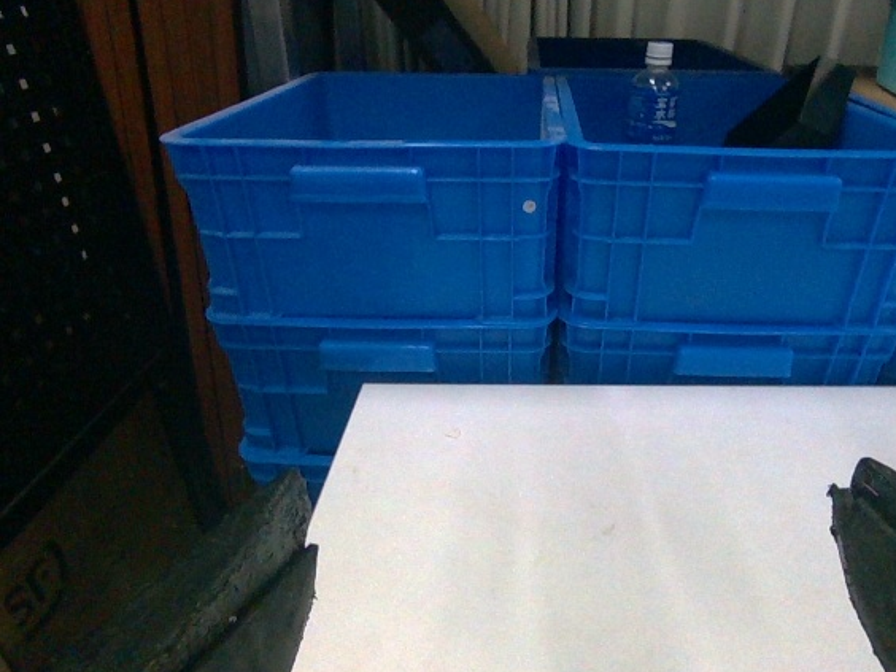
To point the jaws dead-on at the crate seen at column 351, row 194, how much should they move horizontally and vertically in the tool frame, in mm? It's 137 mm to the left and 78 mm down in the gripper's frame.
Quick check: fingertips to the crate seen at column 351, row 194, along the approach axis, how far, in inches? Something like 16 in.
